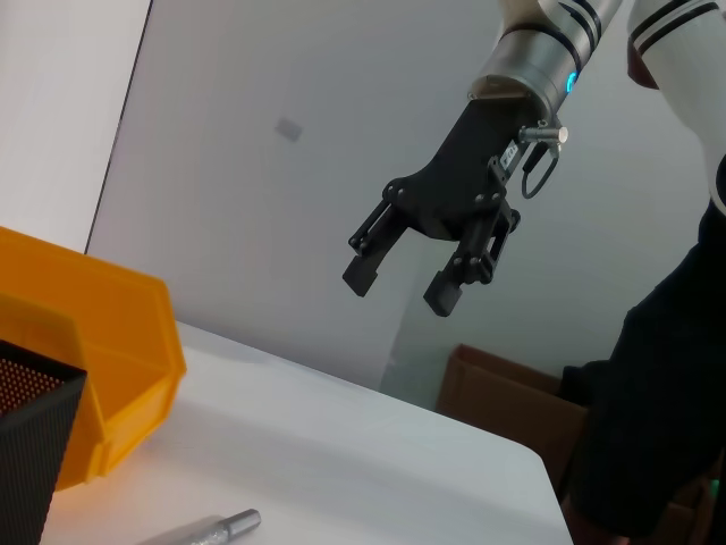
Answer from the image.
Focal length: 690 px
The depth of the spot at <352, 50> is 80.1 centimetres.
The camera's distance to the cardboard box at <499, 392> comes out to 237.9 centimetres.
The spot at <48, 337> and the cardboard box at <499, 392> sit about 214.1 centimetres from each other.
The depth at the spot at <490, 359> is 257.2 centimetres.
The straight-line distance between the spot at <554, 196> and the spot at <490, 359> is 63.5 centimetres.
